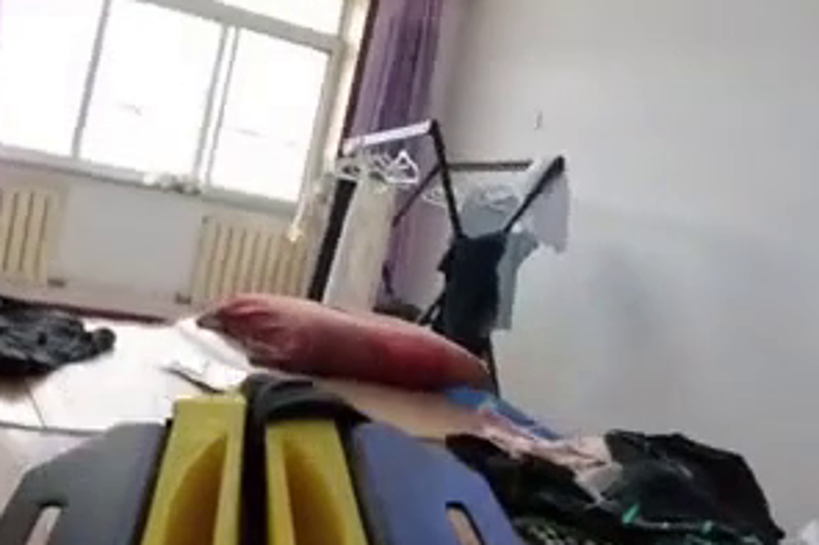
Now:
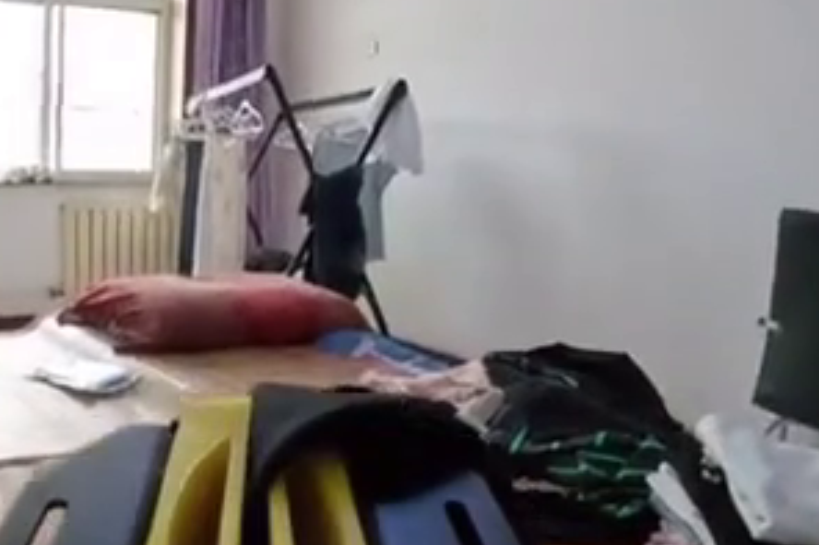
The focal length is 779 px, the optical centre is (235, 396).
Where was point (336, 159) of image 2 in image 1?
[483, 222]
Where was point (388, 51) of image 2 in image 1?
[551, 127]
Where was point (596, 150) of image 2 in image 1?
[736, 260]
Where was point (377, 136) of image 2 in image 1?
[527, 208]
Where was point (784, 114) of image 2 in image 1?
out of view
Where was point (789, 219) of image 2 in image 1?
out of view
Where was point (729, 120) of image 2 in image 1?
out of view
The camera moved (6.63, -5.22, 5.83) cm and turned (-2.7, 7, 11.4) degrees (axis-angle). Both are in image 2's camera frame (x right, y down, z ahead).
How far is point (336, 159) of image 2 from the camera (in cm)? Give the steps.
Match in image 1: (483, 222)
Lens distortion: too large to triangulate
Depth by eye ~ 356.6 cm
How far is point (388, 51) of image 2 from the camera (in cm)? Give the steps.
Match in image 1: (551, 127)
Lens distortion: too large to triangulate
Depth by eye ~ 429.5 cm
